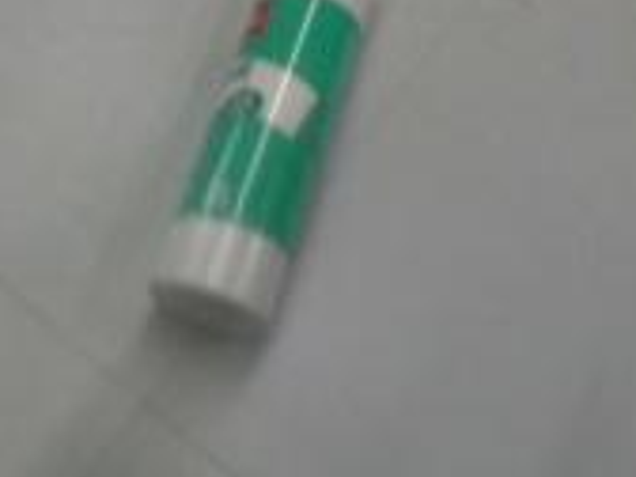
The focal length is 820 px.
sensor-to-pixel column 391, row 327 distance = 18.0 cm
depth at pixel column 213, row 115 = 16.9 cm
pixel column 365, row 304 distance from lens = 18.1 cm
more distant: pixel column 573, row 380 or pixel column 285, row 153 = pixel column 573, row 380
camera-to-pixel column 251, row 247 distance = 15.3 cm
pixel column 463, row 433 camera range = 17.6 cm
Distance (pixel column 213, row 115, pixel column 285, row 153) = 1.9 cm
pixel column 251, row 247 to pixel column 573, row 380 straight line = 8.3 cm
